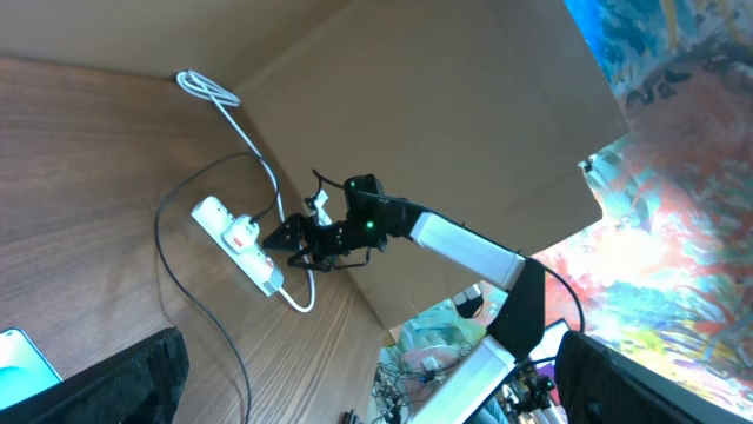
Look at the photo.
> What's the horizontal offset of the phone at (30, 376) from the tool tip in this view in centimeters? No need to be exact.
Laterally, the phone at (30, 376) lies away from the gripper tips by 30 cm left.
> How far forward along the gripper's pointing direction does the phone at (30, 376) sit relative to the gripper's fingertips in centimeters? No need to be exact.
Along where the gripper points, the separation between its tips and the phone at (30, 376) is 16 cm.
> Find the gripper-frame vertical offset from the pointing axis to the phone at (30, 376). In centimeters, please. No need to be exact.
In the tool frame, the up-or-down offset from the tool line to the phone at (30, 376) is 20 cm down.
